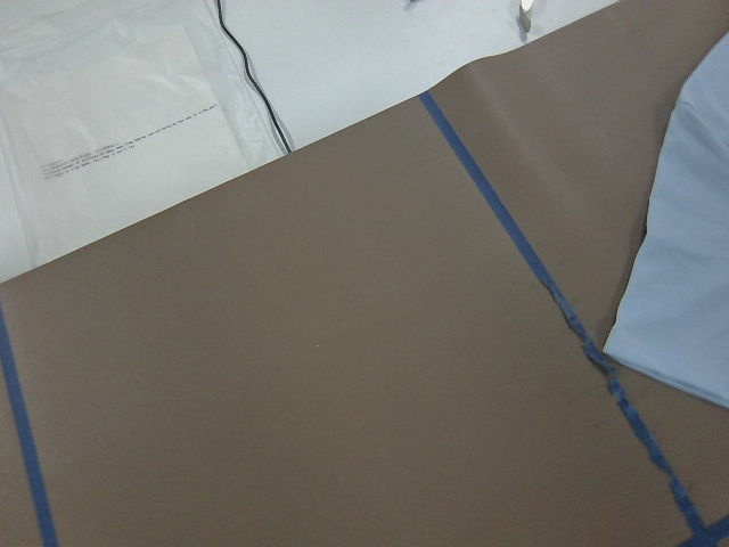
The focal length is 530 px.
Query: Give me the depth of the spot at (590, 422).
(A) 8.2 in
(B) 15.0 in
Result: B
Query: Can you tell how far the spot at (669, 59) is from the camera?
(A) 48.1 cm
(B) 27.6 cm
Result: A
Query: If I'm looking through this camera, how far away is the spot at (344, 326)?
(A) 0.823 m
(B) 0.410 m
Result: B
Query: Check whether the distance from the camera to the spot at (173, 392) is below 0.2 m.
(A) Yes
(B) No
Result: B
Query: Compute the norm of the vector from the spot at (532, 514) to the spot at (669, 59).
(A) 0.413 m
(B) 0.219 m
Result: A
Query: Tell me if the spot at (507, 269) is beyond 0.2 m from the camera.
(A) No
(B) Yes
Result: B
